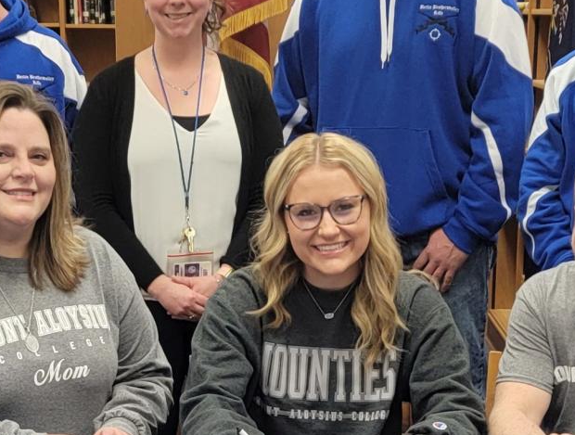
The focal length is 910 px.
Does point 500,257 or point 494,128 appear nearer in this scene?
point 494,128

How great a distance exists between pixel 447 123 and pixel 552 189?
322 millimetres

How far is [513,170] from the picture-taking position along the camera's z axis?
243 cm

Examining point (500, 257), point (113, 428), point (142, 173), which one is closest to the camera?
point (113, 428)

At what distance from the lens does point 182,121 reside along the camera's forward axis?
2.26 m

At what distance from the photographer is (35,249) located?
5.78 feet

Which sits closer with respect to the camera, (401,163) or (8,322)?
(8,322)

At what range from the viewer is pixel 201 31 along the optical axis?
2.34m

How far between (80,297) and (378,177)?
0.64m

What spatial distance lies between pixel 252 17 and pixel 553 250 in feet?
4.39

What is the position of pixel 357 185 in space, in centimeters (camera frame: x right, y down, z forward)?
(14, -6, 179)

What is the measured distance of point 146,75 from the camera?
7.56 ft

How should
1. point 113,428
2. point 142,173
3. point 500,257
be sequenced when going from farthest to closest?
point 500,257
point 142,173
point 113,428

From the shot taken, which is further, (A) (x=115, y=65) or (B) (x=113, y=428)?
(A) (x=115, y=65)

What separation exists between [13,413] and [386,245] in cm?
78

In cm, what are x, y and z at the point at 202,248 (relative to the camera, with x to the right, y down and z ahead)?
(-21, 8, 227)

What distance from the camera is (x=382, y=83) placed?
2.44 m

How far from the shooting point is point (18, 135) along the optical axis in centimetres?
173

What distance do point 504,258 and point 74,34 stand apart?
352cm

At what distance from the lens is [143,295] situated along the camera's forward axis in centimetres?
222

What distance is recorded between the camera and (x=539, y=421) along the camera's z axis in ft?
5.72

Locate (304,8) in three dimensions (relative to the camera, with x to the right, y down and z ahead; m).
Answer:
(0.05, -0.59, 2.59)

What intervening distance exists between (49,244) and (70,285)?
0.30 ft
